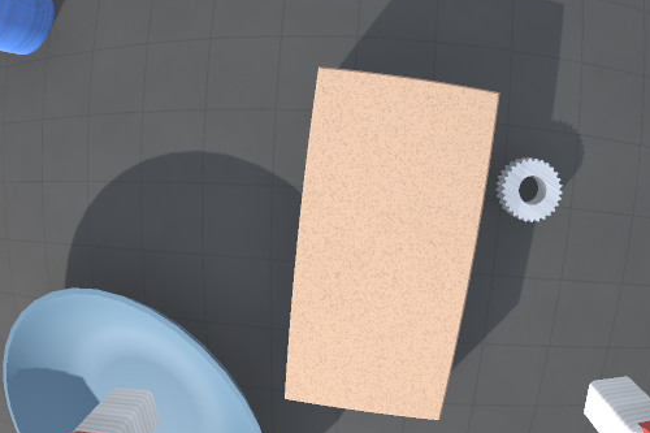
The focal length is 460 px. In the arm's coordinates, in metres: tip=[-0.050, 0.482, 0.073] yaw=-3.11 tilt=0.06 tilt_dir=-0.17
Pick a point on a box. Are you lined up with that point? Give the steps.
Box: at (386, 239)
Going straight down, the gripper lands at: (382, 281)
Gap right in the picture ≈ 0.002 m
Gap up in the picture ≈ 0.017 m
Picture right, in the arm's axes = (cos(yaw), sin(yaw)) = (cos(-3.11), sin(-3.11)) = (-1.000, -0.032)
Picture up, in the arm's axes = (-sin(yaw), cos(yaw)) = (0.032, -1.000)
Move = gap right × picture right + gap up × picture up = 0.002 × (-1.000, -0.032) + 0.017 × (0.032, -1.000) = (-0.001, -0.017) m
Goal = tip + move = (-0.050, 0.482) + (-0.001, -0.017) = (-0.051, 0.465) m
Distance to move = √((-0.001)² + (-0.017)²) = 0.017 m
Lined up (within 0.02 m)? 0.017 < 0.02, so yes
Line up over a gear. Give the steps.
Gear: at (542, 195)
Going straight down, the gripper lands at: (382, 281)
Gap right in the picture ≈ 0.073 m
Gap up in the picture ≈ 0.033 m
Picture right, in the arm's axes = (cos(yaw), sin(yaw)) = (cos(-3.11), sin(-3.11)) = (-1.000, -0.032)
Picture up, in the arm's axes = (-sin(yaw), cos(yaw)) = (0.032, -1.000)
Move = gap right × picture right + gap up × picture up = 0.073 × (-1.000, -0.032) + 0.033 × (0.032, -1.000) = (-0.072, -0.035) m
Goal = tip + move = (-0.050, 0.482) + (-0.072, -0.035) = (-0.122, 0.447) m
Distance to move = √((-0.072)² + (-0.035)²) = 0.080 m
Lined up to begin with (within 0.02 m)? 0.080 ≥ 0.02, so no
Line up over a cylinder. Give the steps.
Cylinder: at (3, 14)
Going straight down, the gripper lands at: (382, 281)
Gap right in the picture ≈ -0.189 m
Gap up in the picture ≈ 0.139 m
Picture right, in the arm's axes = (cos(yaw), sin(yaw)) = (cos(-3.11), sin(-3.11)) = (-1.000, -0.032)
Picture up, in the arm's axes = (-sin(yaw), cos(yaw)) = (0.032, -1.000)
Move = gap right × picture right + gap up × picture up = -0.189 × (-1.000, -0.032) + 0.139 × (0.032, -1.000) = (0.193, -0.133) m
Goal = tip + move = (-0.050, 0.482) + (0.193, -0.133) = (0.143, 0.349) m
Distance to move = √(0.193² + (-0.133)²) = 0.234 m
Lined up to begin with (within 0.02 m)? 0.234 ≥ 0.02, so no
